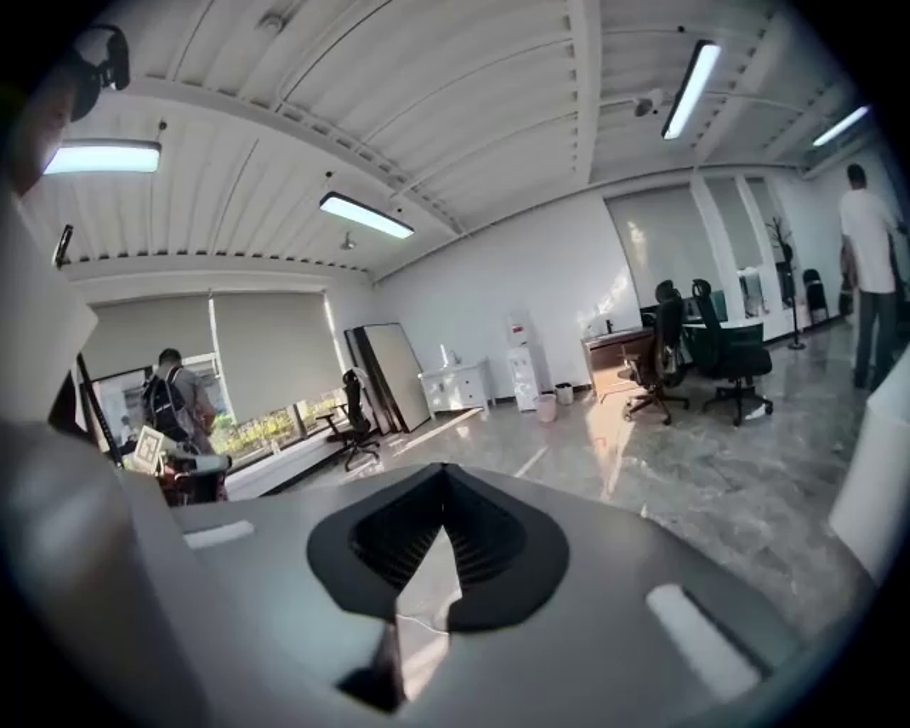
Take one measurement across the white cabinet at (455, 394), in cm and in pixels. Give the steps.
True span ≈ 68.1 cm
Endpoints: (452, 368), (458, 410)
Apparent span = √((458 - 452)² + (410 - 368)²) = 42 px
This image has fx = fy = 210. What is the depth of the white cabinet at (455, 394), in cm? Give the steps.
Depth = focal length · true span / apparent span = 210 · 68.1 / 42 = 340.5 cm
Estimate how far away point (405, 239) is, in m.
3.191
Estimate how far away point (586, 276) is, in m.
2.606
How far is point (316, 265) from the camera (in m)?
2.990
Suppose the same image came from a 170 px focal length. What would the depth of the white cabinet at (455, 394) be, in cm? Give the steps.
Depth = focal length · true span / apparent span = 170 · 68.1 / 42 = 275.6 cm
